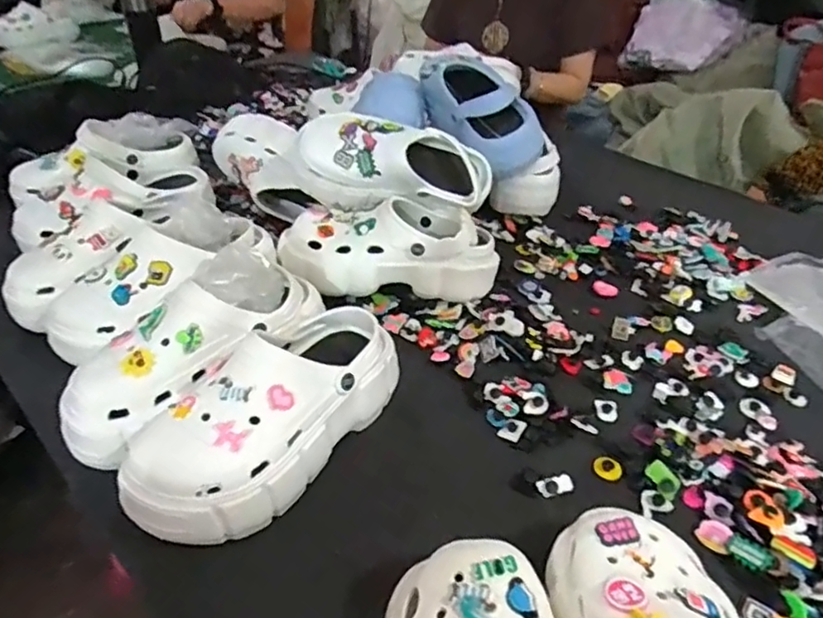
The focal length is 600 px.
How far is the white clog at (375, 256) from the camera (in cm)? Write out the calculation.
Opposite edges: (277, 245), (498, 254)
Real size ≈ 27.2 cm
Apparent size = sqrt((498 - 277)^2 + (254 - 245)^2) = 221 px
Distance from the camera = focal length * real size / apparent size = 600 * 27.2 / 221 = 73.8 cm
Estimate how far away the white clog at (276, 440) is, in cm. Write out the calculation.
Opposite edges: (143, 530), (380, 325)
Real size ≈ 27.0 cm
Apparent size = sqrt((380 - 143)^2 + (530 - 325)^2) = 313 px
Distance from the camera = focal length * real size / apparent size = 600 * 27.0 / 313 = 51.8 cm
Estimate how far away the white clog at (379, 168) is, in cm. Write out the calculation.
Opposite edges: (291, 155), (490, 190)
Real size ≈ 25.3 cm
Apparent size = sqrt((490 - 291)^2 + (190 - 155)^2) = 202 px
Distance from the camera = focal length * real size / apparent size = 600 * 25.3 / 202 = 75.1 cm
